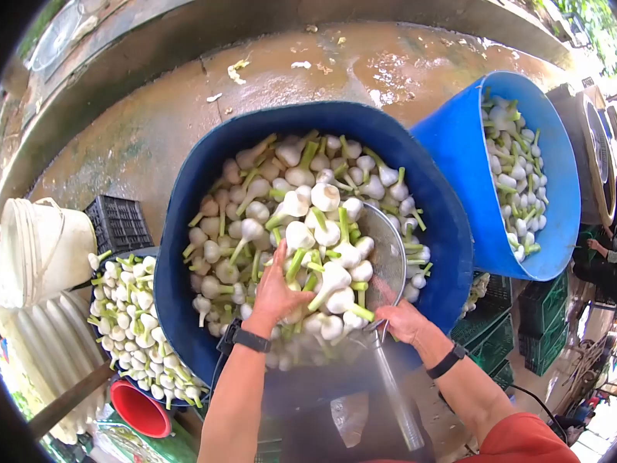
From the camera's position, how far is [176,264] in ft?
1.414

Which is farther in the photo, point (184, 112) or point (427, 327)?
point (184, 112)

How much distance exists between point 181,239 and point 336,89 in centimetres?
92.8

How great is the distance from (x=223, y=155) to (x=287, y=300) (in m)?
0.315

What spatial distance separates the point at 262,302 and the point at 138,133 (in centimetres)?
111.2

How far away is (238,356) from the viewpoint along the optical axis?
295mm

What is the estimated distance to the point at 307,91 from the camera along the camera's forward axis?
0.948 metres

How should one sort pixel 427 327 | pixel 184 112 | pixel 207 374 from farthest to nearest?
pixel 184 112 → pixel 207 374 → pixel 427 327

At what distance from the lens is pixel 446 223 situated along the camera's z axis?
0.454 meters

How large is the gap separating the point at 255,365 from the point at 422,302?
0.446 meters

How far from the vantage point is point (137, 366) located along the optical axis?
1.860 feet

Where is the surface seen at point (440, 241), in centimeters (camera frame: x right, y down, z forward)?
(31.0, 2.4, 49.8)

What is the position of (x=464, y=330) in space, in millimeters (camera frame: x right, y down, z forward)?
(705, 465, 846)

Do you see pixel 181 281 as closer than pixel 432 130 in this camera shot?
Yes

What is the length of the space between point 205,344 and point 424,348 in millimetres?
436

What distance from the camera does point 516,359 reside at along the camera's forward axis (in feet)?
3.934

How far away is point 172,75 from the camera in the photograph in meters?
0.883

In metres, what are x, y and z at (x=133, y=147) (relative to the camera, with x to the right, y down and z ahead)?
(-0.883, -0.403, 0.882)

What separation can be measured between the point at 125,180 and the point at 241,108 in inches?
26.78

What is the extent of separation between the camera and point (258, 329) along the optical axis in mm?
333

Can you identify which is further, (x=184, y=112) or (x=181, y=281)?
(x=184, y=112)

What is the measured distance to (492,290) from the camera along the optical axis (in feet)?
3.223

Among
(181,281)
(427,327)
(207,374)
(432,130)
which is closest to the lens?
(427,327)
